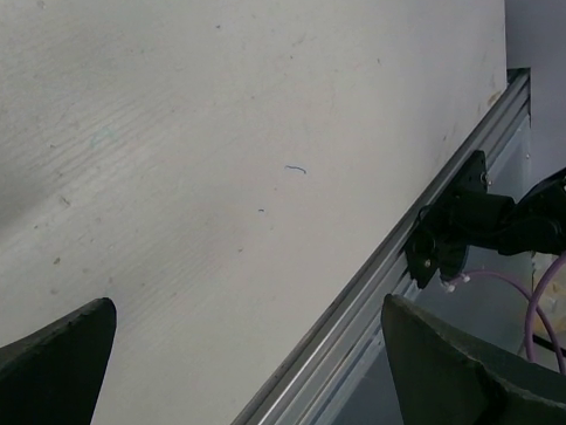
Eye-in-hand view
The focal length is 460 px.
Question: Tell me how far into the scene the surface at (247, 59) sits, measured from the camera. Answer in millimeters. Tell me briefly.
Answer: The camera sees the surface at (247, 59) at a depth of 288 mm.

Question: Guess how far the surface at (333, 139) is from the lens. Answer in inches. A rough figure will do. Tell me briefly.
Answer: The estimated depth of the surface at (333, 139) from the camera is 15 in.

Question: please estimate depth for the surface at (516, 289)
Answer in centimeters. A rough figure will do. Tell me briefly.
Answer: Relative to the camera, the surface at (516, 289) sits at a depth of 86 cm.

